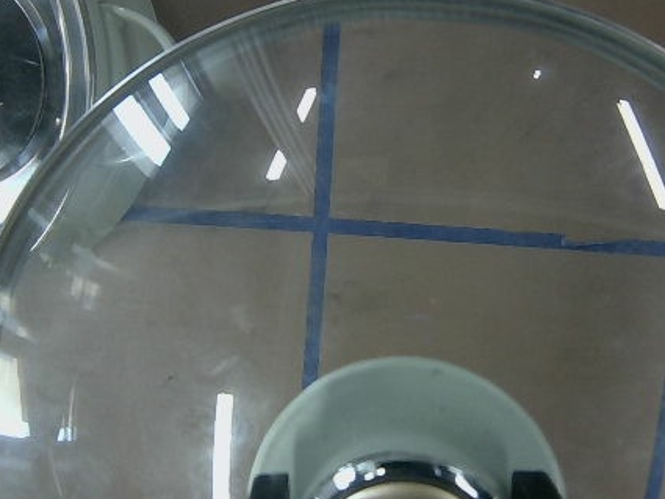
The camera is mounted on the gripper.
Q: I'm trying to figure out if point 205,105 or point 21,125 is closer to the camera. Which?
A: Point 205,105.
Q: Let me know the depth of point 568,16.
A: 7.0 in.
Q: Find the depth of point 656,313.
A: 17.6 in.
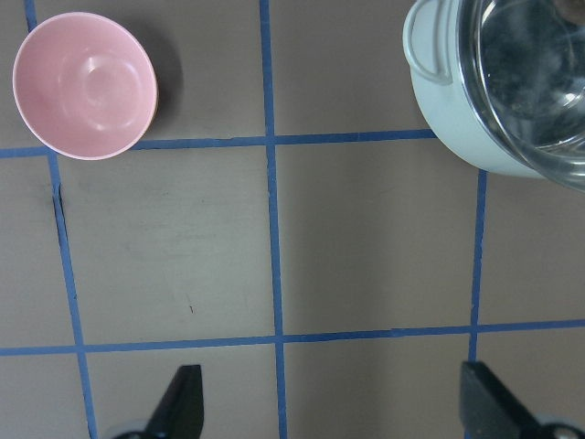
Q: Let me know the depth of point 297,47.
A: 17.7 in.
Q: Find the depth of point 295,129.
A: 18.4 in.
